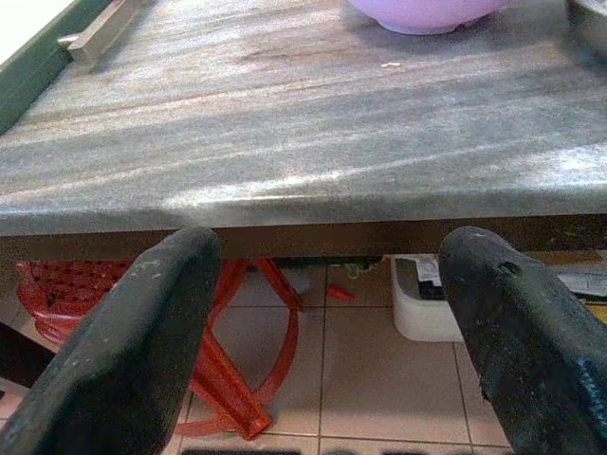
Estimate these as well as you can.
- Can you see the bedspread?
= No
- Where in the image do you see the red stool, and how far from the camera (in inches)?
= (238, 380), 25.5 inches
